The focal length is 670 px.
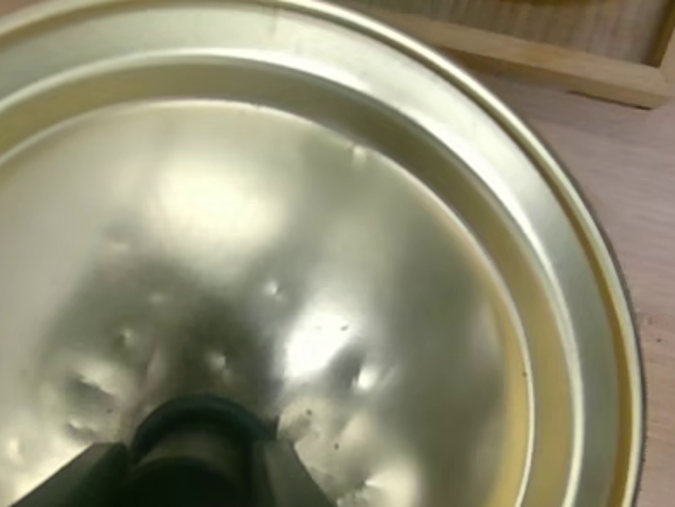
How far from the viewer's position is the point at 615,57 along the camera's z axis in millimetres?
249

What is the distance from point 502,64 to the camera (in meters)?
0.243

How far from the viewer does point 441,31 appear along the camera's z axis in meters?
0.241

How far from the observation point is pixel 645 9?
0.808ft

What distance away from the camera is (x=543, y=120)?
26.1 cm

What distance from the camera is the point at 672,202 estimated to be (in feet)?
0.840

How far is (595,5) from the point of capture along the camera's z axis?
0.816 ft

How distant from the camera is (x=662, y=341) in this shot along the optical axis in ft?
0.852

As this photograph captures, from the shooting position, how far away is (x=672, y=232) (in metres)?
0.257
